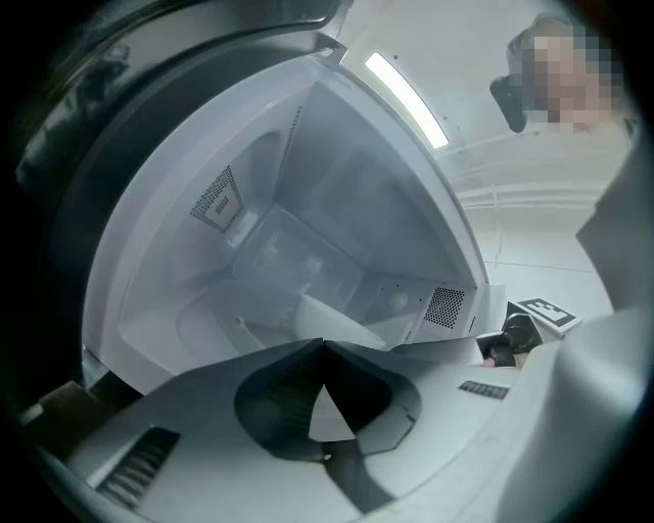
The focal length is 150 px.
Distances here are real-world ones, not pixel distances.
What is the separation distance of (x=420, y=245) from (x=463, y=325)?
0.393 ft

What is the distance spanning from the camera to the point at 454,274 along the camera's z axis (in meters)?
0.169

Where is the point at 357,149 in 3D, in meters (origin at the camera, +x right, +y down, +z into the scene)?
(0.023, -0.088, 0.102)

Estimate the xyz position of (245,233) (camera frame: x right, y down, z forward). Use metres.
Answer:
(-0.153, -0.056, 0.267)

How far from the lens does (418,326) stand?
0.204m

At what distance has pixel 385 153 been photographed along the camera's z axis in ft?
0.303

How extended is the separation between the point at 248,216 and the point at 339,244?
0.648 ft

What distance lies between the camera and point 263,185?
193 millimetres

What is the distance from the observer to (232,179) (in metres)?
0.130

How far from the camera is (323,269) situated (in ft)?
1.197

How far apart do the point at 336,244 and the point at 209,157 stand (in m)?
0.314

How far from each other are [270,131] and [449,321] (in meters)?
0.274

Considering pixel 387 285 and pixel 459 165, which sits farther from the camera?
pixel 459 165

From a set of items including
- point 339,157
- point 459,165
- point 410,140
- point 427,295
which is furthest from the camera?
point 459,165

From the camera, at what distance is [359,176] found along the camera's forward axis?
0.129m

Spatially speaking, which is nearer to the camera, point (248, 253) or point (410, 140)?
point (410, 140)

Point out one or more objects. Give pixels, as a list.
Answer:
- small dark label strip (482,390)
- ribbed vent grille (138,465)

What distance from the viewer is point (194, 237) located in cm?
13.0
